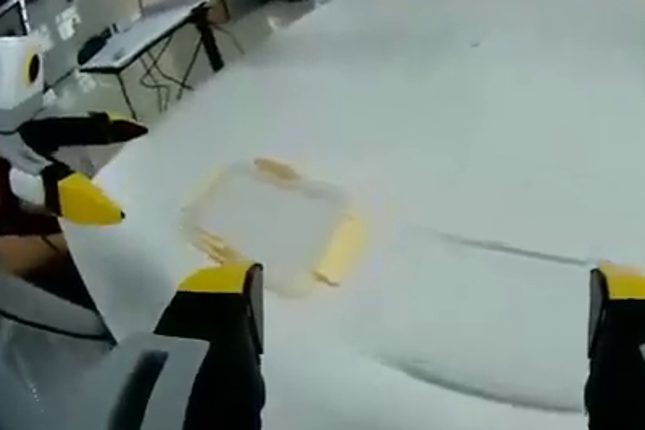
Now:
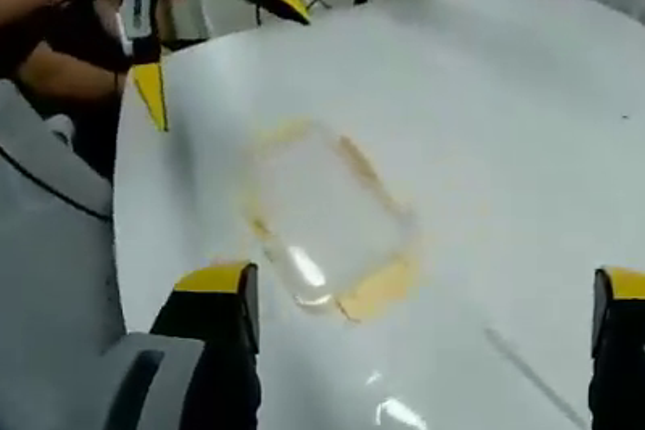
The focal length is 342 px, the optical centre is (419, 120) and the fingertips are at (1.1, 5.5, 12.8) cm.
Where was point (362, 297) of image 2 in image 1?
[333, 260]
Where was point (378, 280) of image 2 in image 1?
[339, 241]
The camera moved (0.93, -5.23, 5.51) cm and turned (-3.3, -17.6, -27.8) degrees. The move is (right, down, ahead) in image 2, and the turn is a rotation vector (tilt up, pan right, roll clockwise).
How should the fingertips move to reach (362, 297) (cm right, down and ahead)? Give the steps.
Same point in image 1: (333, 260)
Lens distortion: too large to triangulate
Depth ~ 20.8 cm
Right of the camera ~ -3.9 cm
Down from the camera ~ 12.0 cm
From the fingertips = (right, down, depth) - fingertips = (-3.9, 12.0, 20.8) - (1.1, 5.5, 12.8) = (-5.0, 6.5, 8.0) cm
Between the fingers? no
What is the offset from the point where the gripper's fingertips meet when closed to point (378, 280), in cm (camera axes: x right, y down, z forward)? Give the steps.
Same point in image 1: (339, 241)
Lens distortion: too large to triangulate
Depth ~ 22.0 cm
Right of the camera ~ -2.9 cm
Down from the camera ~ 11.2 cm
From the fingertips = (right, down, depth) - fingertips = (-2.9, 11.2, 22.0) - (1.1, 5.5, 12.8) = (-4.0, 5.7, 9.2) cm
Between the fingers? no
